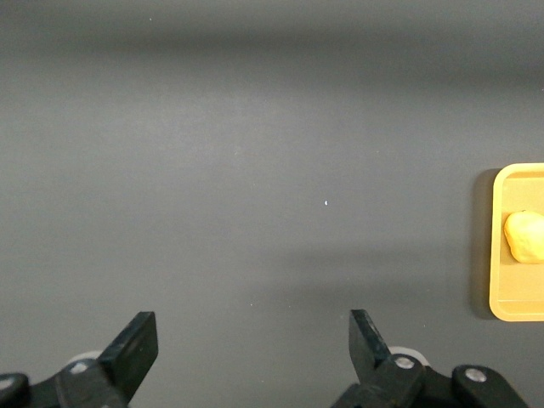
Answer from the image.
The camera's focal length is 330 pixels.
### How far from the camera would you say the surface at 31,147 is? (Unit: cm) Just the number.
55.8

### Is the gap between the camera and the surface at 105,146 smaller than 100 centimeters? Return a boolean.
True

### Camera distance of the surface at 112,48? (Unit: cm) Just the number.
54.2

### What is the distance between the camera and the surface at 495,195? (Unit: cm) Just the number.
53.0

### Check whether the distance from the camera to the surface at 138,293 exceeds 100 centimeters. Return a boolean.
False

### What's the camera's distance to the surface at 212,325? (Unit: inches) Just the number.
22.9

